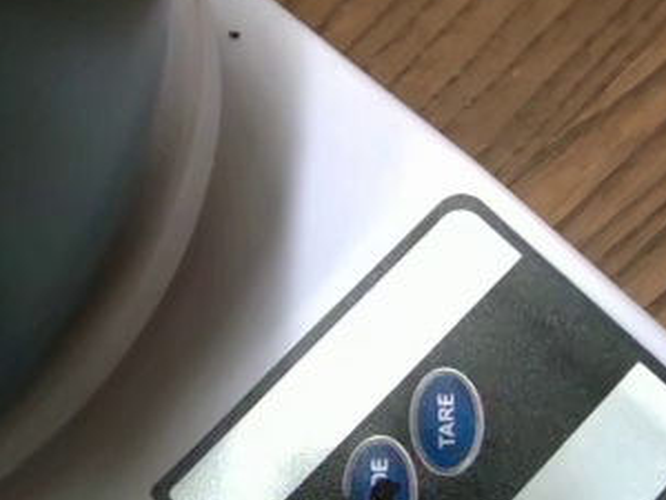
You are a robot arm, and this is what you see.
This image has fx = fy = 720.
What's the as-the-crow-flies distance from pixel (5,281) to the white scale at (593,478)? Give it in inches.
It's about 3.2 in.
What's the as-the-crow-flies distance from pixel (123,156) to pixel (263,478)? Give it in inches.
It's about 2.0 in.
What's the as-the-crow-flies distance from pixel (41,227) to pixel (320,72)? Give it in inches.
It's about 2.7 in.
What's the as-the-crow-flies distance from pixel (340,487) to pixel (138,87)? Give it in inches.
It's about 2.5 in.
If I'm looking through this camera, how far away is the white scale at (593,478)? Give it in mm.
The white scale at (593,478) sits about 102 mm away.
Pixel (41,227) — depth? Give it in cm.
Its depth is about 7.4 cm.
